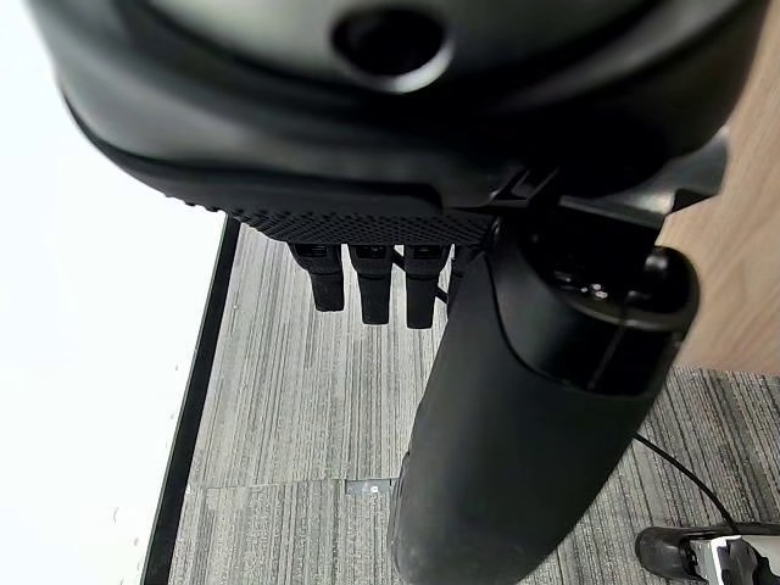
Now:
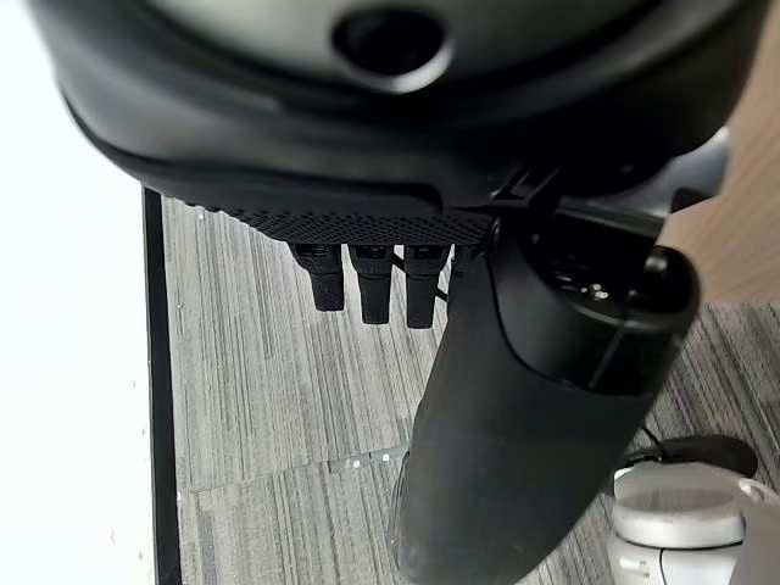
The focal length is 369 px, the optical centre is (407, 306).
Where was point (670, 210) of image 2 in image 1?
on the gripper
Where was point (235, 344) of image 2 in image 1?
[279, 348]
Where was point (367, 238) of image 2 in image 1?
on the gripper
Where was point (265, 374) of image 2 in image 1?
[300, 381]
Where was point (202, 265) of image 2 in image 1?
[265, 272]
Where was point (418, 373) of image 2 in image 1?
hidden
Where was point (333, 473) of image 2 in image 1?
[348, 494]
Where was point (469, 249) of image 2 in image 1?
on the gripper
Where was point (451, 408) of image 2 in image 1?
on the gripper
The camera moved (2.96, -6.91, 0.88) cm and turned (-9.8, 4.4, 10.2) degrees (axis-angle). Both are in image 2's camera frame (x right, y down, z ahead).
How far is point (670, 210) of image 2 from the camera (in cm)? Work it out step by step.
Same point in image 1: it moves with the camera, so can't triangulate
Estimated depth ≈ 5.6 cm
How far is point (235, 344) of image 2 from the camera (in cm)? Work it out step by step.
Same point in image 1: (279, 348)
Lens distortion: small
With the camera's turn undone = (279, 348) rotated by (9.8, -4.4, -10.2) degrees = (252, 310)
Shift in y = 310 − 344 = -34 px
Pixels from centre = 310 − 306 = 4 px
Depth = (focal length × move down − pixels from centre × move ahead) ÷ shift = (369 × (-6.91) − 4 × 0.88) ÷ (-34) = (-2549.79 − 3.52) ÷ (-34) = -2553.31 ÷ (-34) = 75.1 cm
